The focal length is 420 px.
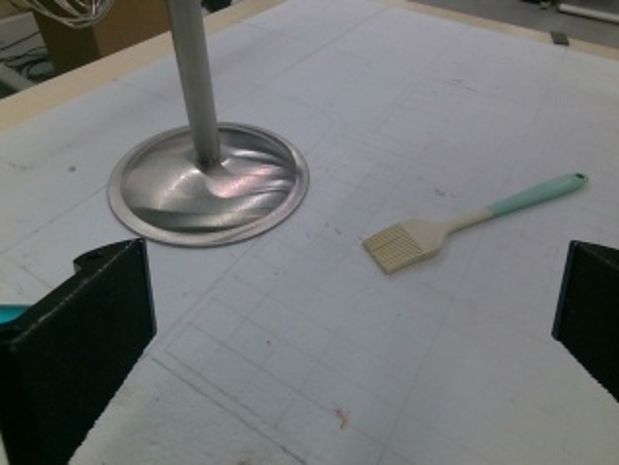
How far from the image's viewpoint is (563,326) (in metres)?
0.089

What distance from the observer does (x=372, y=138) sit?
14.55 inches

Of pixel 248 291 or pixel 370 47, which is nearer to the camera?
pixel 248 291

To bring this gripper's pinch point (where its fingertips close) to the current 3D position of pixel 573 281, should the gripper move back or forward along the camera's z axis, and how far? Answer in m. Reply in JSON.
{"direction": "back", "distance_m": 0.026}

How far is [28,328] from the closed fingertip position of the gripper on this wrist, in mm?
74

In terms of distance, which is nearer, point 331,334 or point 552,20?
point 331,334

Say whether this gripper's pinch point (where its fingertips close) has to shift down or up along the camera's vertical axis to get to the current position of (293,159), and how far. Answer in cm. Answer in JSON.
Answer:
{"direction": "up", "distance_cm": 6.5}

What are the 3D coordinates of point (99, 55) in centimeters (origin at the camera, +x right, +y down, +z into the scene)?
(-78.0, -65.8, 155.5)

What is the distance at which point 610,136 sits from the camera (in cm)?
38.9

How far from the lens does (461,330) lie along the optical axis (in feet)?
0.777

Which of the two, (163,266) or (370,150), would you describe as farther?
(370,150)

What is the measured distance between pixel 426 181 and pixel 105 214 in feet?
0.782

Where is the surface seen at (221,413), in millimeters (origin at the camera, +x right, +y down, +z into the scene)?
(-42, 86, 200)

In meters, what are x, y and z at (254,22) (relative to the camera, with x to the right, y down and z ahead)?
(-0.072, -0.276, 0.550)

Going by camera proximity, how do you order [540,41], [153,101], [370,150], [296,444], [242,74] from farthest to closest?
1. [540,41]
2. [242,74]
3. [153,101]
4. [370,150]
5. [296,444]

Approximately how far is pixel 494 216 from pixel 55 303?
29.3 cm

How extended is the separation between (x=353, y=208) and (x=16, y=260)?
0.723ft

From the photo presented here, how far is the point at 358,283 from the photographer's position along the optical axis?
25.7cm

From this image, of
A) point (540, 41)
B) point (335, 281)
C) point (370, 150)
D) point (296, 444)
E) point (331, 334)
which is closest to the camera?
point (296, 444)

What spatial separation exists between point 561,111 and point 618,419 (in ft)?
1.049

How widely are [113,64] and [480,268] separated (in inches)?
16.76

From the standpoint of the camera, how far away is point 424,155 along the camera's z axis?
0.354m

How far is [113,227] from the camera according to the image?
282 millimetres

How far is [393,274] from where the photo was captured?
0.263 metres

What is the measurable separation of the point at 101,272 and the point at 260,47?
475mm

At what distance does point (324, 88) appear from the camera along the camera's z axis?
43.1 centimetres

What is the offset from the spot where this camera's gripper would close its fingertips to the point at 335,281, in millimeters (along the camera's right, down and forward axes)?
(6, 23, 144)
